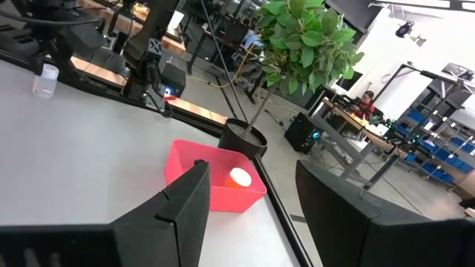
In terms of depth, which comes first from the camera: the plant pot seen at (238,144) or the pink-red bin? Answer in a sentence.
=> The pink-red bin is closer to the camera.
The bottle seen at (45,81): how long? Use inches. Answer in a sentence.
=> It's 2.6 inches long.
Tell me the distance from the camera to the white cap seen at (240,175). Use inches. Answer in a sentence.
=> It's 18.6 inches away.
